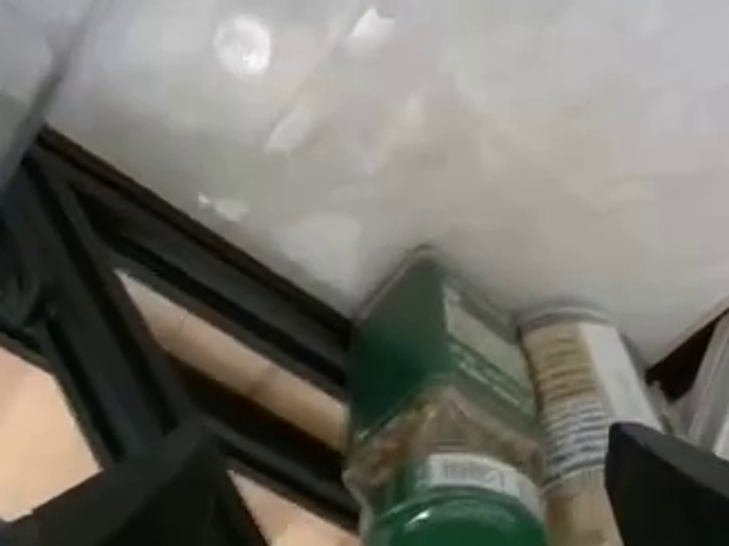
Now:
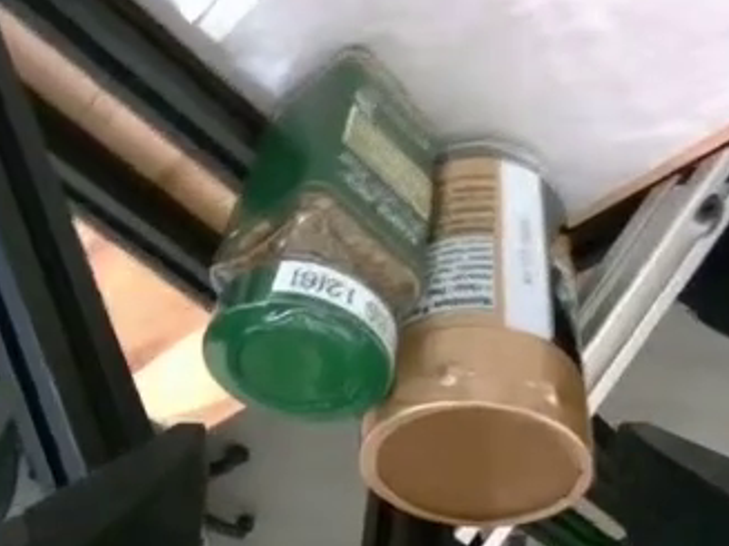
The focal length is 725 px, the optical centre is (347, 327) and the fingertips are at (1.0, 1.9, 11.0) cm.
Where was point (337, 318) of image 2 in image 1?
[493, 502]
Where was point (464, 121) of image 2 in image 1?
[529, 292]
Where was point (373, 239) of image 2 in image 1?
[497, 419]
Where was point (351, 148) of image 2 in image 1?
[456, 337]
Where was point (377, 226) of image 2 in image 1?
[498, 405]
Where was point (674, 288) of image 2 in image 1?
out of view
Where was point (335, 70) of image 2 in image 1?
[413, 269]
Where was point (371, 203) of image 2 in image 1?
[486, 385]
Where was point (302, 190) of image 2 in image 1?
[425, 385]
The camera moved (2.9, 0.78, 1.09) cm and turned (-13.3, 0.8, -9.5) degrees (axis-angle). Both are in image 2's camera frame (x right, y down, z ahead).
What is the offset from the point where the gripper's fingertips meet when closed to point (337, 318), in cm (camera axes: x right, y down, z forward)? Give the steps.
Match in image 1: (493, 502)
Lens distortion: small
With the camera's turn undone = (493, 502) rotated by (13.3, -0.8, 9.5) degrees = (462, 351)
Parallax in x = 462 - 337 = 125 px
Pixels from centre = 462 - 347 = 115 px
Depth = (focal length * move right - pixels from centre * move ahead) / parallax = (725 * 2.9 - 115 * 1.09) / 125 = (2102.5 - 125.35) / 125 = 1977.15 / 125 = 15.8 cm
Right of the camera = (x - centre x) * depth / focal length = (337 - 347) * 15.8 / 725 = -0.2 cm
Down from the camera = (y - centre y) * depth / focal length = (318 - 327) * 15.8 / 725 = -0.2 cm
Offset = (right, down, depth) - fingertips = (-0.2, -0.2, 15.8) - (1.0, 1.9, 11.0) = (-1.2, -2.1, 4.8) cm
If I closed now, would that point be between the fingertips? no
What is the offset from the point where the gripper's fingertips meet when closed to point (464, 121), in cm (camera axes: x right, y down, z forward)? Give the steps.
Match in image 1: (529, 292)
Lens distortion: small
With the camera's turn undone = (529, 292) rotated by (13.3, -0.8, 9.5) degrees = (542, 151)
Parallax in x = 542 - 464 = 78 px
Pixels from centre = 542 - 347 = 195 px
Depth = (focal length * move right - pixels from centre * move ahead) / parallax = (725 * 2.9 - 195 * 1.09) / 78 = (2102.5 - 212.55) / 78 = 1889.95 / 78 = 24.2 cm
Right of the camera = (x - centre x) * depth / focal length = (464 - 347) * 24.2 / 725 = 3.9 cm
Down from the camera = (y - centre y) * depth / focal length = (121 - 327) * 24.2 / 725 = -6.9 cm
Offset = (right, down, depth) - fingertips = (3.9, -6.9, 24.2) - (1.0, 1.9, 11.0) = (2.9, -8.8, 13.2) cm
If I closed now, would that point be between the fingertips? no
